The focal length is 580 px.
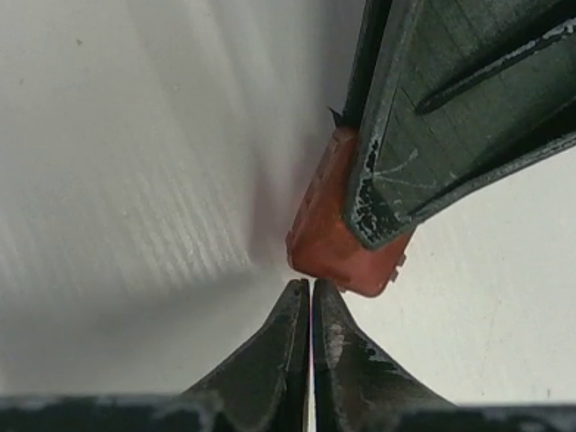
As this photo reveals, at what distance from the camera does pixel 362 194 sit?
133 millimetres

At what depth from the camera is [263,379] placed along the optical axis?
0.278 ft

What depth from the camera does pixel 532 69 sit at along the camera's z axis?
12.0cm

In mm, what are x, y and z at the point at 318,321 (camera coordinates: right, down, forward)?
(6, 21, 115)

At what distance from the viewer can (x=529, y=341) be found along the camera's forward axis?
0.204m

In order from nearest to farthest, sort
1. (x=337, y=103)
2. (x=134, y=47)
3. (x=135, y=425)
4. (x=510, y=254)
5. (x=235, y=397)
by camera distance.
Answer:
(x=135, y=425), (x=235, y=397), (x=134, y=47), (x=337, y=103), (x=510, y=254)

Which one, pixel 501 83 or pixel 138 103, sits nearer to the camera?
pixel 501 83

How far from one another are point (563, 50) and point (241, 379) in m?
0.093

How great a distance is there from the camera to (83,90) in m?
0.138

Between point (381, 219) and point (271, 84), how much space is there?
0.052m

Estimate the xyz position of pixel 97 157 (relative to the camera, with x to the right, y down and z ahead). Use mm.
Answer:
(-45, -14, 139)

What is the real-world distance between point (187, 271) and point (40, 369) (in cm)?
4.0

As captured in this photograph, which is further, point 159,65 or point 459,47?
point 159,65

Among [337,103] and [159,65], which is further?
[337,103]

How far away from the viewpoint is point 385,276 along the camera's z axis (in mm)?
147

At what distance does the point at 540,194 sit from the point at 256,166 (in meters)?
0.114

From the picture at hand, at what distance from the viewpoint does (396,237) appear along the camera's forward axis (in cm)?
13.9

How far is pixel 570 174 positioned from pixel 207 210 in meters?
0.147

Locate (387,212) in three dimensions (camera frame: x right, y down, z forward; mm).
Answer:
(23, -1, 135)

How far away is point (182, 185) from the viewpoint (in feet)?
0.487

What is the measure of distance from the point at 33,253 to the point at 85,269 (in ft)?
0.039

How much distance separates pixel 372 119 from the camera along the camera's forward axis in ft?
0.411

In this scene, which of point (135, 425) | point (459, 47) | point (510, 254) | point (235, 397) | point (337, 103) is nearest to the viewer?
point (135, 425)
